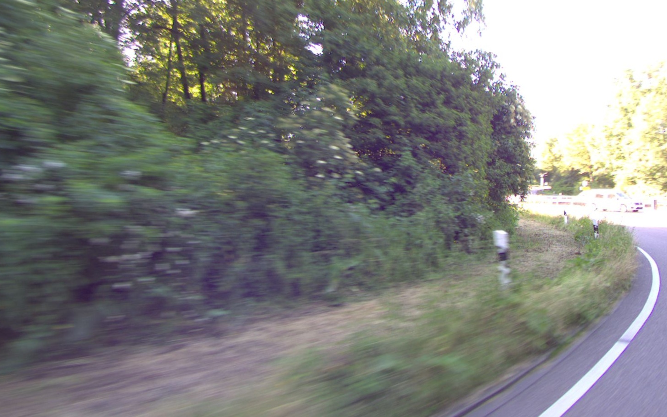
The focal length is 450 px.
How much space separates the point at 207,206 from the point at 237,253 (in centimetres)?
118

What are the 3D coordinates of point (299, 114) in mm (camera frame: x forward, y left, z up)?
(11208, 838, 2236)

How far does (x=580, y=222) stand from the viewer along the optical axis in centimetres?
1947

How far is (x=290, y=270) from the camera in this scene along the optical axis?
7441mm

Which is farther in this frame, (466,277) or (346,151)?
(346,151)

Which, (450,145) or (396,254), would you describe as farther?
(450,145)

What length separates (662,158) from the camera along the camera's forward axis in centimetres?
5940

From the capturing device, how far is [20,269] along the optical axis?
4.53m

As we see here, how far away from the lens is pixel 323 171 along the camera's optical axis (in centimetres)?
1101

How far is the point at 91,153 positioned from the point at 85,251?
4.14ft

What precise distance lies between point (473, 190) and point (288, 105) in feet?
20.0

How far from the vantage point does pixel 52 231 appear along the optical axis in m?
5.34

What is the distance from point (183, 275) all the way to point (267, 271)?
131cm

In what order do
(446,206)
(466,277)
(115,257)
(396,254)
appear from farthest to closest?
(446,206) > (466,277) > (396,254) > (115,257)

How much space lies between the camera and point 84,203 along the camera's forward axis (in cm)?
486

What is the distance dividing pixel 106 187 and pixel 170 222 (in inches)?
36.6

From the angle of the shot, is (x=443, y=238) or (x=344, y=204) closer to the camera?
(x=344, y=204)

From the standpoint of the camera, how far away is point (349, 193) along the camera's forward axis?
1118cm

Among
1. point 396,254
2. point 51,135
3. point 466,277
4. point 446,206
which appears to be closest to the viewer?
point 51,135

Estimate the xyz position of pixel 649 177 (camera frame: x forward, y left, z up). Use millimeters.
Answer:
(66126, -47602, 4502)

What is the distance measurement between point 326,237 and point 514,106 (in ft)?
40.9

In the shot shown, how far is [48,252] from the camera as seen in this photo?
499 cm

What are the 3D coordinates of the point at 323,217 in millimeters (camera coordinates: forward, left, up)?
(9260, 201, -179)
